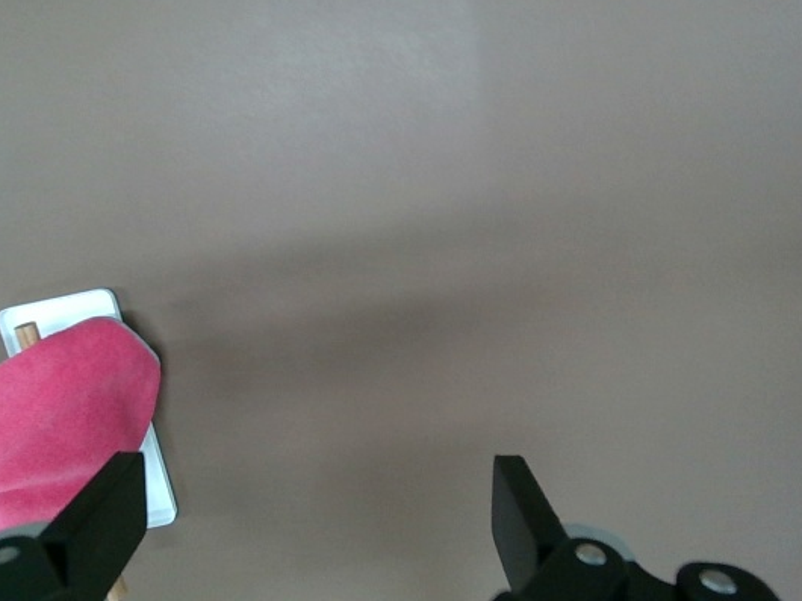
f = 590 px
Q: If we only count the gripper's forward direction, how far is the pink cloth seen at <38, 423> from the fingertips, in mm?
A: Roughly 256 millimeters ahead of the tips.
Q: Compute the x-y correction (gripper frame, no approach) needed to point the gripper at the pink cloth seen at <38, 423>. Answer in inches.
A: Move 8.9 inches left and 3.6 inches down.
